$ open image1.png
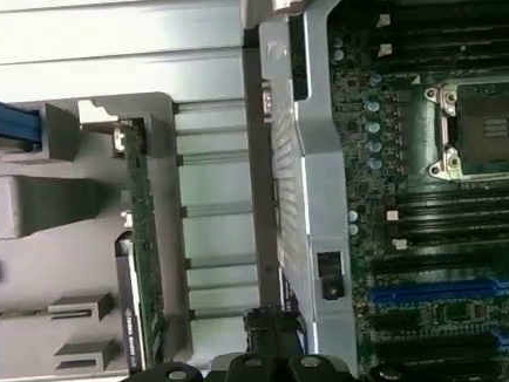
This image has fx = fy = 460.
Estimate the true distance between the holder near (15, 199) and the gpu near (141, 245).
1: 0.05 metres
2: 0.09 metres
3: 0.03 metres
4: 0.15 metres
2
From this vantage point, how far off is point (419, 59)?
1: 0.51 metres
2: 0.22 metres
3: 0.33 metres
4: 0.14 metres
3
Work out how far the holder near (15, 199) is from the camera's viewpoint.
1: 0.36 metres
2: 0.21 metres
2
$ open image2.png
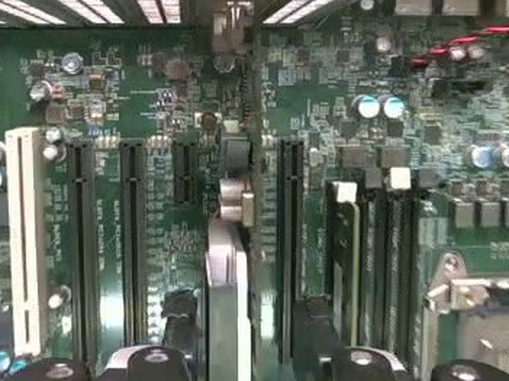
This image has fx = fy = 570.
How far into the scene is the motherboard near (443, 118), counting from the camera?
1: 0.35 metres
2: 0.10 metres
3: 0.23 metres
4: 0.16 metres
3
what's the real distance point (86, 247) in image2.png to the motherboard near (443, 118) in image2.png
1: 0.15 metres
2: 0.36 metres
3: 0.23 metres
1
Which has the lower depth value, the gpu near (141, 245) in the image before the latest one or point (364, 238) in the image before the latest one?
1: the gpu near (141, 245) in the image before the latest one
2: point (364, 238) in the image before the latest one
1
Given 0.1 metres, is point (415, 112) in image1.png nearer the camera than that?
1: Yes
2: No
2
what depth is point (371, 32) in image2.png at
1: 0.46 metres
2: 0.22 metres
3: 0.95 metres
2
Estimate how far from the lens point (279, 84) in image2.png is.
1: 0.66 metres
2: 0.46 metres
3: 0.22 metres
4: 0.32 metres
3
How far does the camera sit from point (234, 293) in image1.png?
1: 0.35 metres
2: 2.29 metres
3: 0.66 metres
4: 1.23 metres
1
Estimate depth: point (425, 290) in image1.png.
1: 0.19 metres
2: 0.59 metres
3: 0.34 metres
3
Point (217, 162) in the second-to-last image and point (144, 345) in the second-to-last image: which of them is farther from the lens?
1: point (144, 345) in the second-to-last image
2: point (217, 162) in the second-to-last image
2
